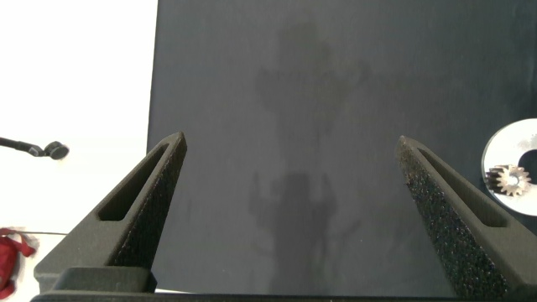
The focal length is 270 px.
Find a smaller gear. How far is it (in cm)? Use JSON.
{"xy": [508, 179], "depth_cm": 37.8}
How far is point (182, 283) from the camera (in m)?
0.446
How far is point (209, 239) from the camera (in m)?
0.446
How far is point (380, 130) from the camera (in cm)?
42.9
